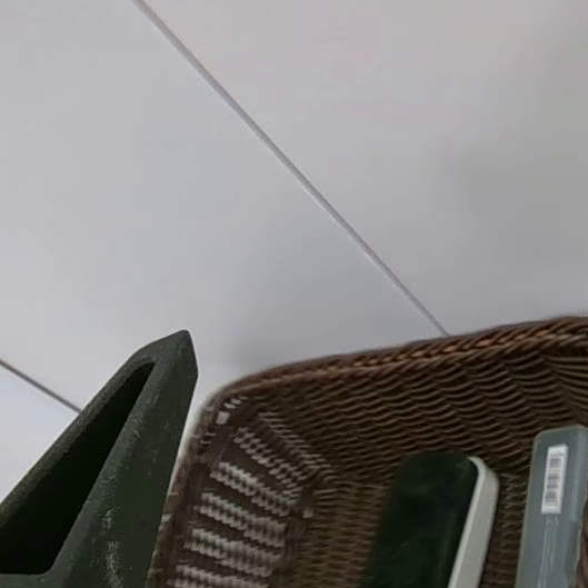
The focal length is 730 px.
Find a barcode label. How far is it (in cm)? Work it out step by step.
Location: (557, 450)
Edges: (550, 513), (557, 446)
Span in pixels = √((557 − 550)² + (513 − 446)²) = 67 px
Actual span ≈ 3.5 cm
Depth = focal length × actual span / span in pixels = 730 × 3.5 / 67 = 38.1 cm
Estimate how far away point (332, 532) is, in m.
0.519
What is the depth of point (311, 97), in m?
0.285
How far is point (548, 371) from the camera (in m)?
0.366
